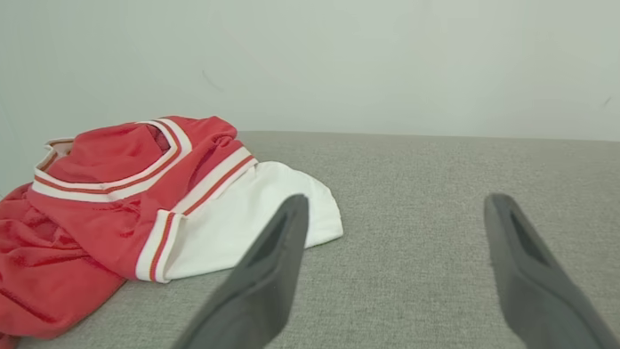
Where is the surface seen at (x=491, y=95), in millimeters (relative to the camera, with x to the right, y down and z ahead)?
(261, -114, 587)

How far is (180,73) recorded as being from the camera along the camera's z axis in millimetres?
685

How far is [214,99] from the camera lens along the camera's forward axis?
69.1 cm

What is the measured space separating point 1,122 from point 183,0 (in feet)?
1.307

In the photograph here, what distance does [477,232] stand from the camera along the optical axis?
0.284 m

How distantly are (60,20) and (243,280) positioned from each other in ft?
2.429

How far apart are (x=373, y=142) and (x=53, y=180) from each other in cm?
27.8

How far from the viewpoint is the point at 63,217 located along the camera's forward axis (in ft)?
1.059

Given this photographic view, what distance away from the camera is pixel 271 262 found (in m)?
0.087

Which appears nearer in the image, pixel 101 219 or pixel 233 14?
pixel 101 219

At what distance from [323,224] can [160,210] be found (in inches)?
4.23

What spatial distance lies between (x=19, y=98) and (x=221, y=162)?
1.897 ft

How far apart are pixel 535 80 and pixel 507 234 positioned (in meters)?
0.573

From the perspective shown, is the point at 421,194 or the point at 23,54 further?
the point at 23,54

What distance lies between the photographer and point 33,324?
25.6cm

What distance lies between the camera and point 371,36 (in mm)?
596

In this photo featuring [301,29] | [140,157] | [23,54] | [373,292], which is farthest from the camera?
[23,54]

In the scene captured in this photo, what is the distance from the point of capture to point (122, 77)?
2.330 ft

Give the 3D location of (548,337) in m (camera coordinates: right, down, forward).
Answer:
(0.040, 0.027, 0.064)

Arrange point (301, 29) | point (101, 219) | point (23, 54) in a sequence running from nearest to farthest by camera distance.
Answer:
point (101, 219), point (301, 29), point (23, 54)

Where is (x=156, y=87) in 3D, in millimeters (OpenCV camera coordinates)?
(-225, -129, 704)

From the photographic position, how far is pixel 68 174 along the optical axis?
1.181ft

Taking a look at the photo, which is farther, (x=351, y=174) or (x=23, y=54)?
(x=23, y=54)
